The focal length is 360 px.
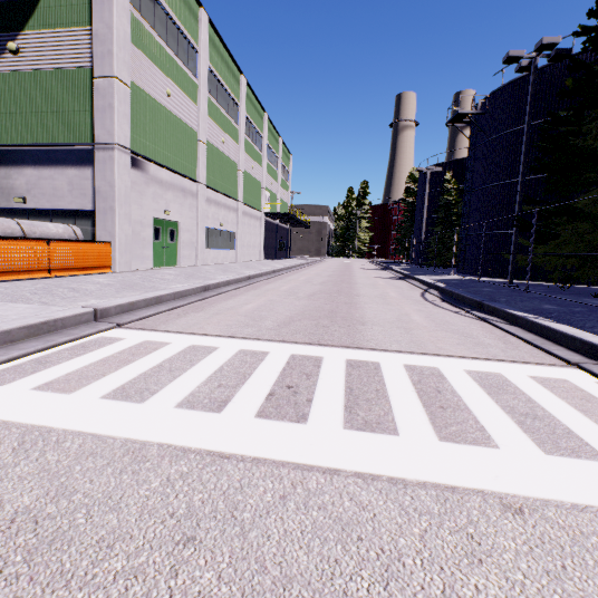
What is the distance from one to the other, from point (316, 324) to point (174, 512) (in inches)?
197

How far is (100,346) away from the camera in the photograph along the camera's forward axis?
4.58 metres

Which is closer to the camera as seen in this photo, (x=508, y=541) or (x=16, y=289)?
(x=508, y=541)

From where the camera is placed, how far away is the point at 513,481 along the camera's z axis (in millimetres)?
2276

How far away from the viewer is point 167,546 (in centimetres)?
162

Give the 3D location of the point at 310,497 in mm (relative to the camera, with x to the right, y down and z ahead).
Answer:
(60, 1091, 2008)

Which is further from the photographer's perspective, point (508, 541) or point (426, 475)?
point (426, 475)

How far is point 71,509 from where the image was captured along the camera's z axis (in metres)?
1.79

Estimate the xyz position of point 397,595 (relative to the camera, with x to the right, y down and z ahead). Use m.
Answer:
(0.39, 1.18, 1.48)

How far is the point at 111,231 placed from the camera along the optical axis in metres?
14.1

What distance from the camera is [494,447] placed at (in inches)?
105

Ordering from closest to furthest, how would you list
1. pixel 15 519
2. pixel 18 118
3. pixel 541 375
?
pixel 15 519, pixel 541 375, pixel 18 118

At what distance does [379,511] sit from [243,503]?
0.72 m

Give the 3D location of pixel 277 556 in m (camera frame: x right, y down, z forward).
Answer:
(-0.10, 1.14, 1.61)

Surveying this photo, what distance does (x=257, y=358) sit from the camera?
4426 mm

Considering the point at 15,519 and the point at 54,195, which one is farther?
the point at 54,195

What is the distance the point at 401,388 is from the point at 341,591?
2.40 meters

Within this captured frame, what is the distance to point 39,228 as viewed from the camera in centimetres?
1209

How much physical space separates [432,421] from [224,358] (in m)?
2.43

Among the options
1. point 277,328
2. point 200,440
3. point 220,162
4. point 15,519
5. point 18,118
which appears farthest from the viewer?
point 220,162

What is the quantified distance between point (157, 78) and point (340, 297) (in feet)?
47.0

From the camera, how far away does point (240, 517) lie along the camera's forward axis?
183 cm

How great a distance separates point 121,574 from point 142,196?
1691 centimetres
